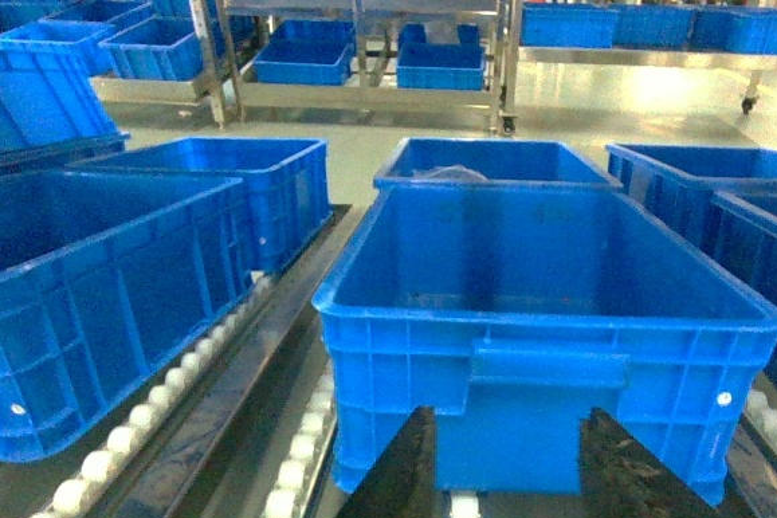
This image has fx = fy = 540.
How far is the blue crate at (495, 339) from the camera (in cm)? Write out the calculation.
True size ~ 30.3 cm
Edges: (324, 334), (772, 349)
Size in pixels = sqrt((772 - 324)**2 + (349 - 334)**2) = 448 px
Depth = focal length * true size / size in pixels = 540 * 30.3 / 448 = 36.5 cm
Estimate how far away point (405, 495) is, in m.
0.076
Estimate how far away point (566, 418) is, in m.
0.386
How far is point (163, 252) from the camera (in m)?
0.578
